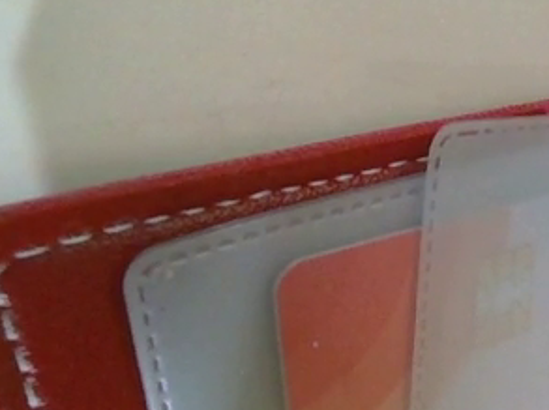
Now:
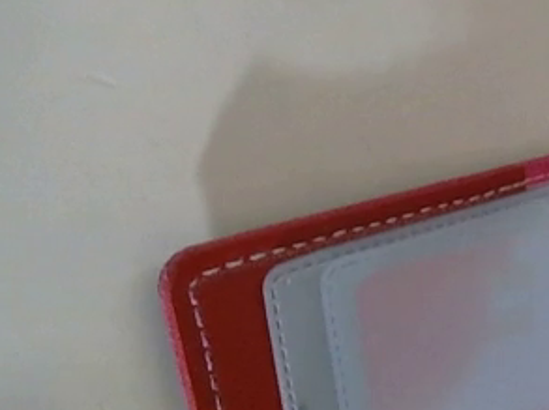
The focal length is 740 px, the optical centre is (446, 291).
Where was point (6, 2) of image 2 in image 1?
out of view
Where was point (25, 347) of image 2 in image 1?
out of view
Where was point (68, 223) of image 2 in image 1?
out of view
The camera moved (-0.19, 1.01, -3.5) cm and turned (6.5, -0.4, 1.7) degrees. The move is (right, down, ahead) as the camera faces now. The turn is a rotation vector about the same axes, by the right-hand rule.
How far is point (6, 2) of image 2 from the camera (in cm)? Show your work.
Same point in image 1: out of view, so can't triangulate
Estimated depth ~ 7.6 cm
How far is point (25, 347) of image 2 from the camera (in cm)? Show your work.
Same point in image 1: out of view, so can't triangulate
Estimated depth ~ 8.4 cm
